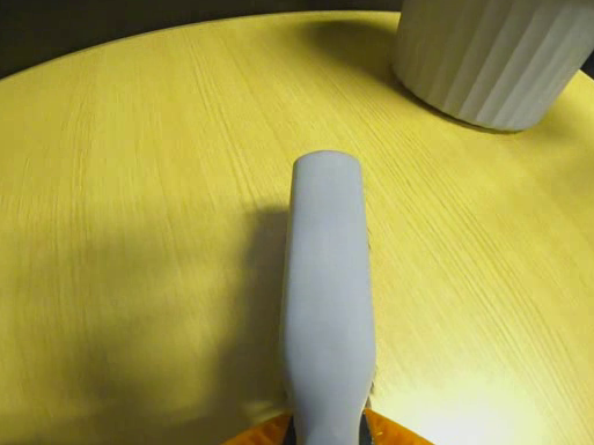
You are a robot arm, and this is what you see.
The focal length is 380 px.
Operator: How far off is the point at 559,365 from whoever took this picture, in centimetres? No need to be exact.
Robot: About 18 cm.
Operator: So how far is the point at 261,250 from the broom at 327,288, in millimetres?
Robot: Straight line: 97 mm.
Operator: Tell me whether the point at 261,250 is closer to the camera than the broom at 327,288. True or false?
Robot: false
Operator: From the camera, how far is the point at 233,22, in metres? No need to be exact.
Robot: Estimated at 0.41 m.
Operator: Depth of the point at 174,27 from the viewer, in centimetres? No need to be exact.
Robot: Roughly 39 cm.
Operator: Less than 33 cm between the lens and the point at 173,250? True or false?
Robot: true
